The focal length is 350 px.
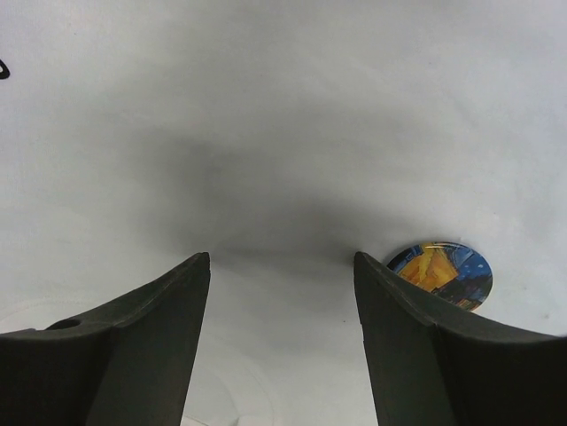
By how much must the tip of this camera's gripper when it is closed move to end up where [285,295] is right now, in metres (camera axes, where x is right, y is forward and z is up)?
(0.002, 0.016, -0.018)

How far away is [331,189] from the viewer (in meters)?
0.134

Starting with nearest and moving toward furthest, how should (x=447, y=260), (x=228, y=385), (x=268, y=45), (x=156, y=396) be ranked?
(x=156, y=396) → (x=268, y=45) → (x=447, y=260) → (x=228, y=385)

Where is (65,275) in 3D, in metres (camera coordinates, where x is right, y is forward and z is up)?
(-0.109, 0.173, -0.029)

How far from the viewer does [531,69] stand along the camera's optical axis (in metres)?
0.107

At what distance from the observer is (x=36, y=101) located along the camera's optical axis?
12.8cm

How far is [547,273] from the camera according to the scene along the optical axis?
14.5cm

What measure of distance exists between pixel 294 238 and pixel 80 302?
0.122m

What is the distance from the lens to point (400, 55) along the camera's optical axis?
0.108 metres

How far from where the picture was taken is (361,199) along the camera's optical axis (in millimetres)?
135

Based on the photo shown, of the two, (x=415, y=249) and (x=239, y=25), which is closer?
(x=239, y=25)

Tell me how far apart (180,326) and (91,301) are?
0.329ft

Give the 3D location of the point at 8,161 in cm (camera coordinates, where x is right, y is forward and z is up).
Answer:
(-11.4, 14.2, 2.3)

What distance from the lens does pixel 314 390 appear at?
0.201 metres

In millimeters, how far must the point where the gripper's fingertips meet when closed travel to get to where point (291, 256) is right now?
6

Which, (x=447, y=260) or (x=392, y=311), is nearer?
(x=392, y=311)

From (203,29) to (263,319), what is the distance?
5.12 inches

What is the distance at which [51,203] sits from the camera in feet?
0.495

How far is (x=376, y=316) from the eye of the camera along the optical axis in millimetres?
111

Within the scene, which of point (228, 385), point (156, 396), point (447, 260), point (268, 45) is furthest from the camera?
point (228, 385)

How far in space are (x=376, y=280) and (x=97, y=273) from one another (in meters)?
0.134

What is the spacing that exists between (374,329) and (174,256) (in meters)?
0.094

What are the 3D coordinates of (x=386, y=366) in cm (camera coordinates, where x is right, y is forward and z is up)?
(3.0, 10.0, -4.3)

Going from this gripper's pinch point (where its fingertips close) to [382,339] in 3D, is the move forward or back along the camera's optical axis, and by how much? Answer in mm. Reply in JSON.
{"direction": "back", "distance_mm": 44}

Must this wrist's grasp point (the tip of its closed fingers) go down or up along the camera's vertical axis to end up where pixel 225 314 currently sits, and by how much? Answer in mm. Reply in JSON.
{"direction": "down", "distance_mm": 30}

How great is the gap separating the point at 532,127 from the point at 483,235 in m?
0.044
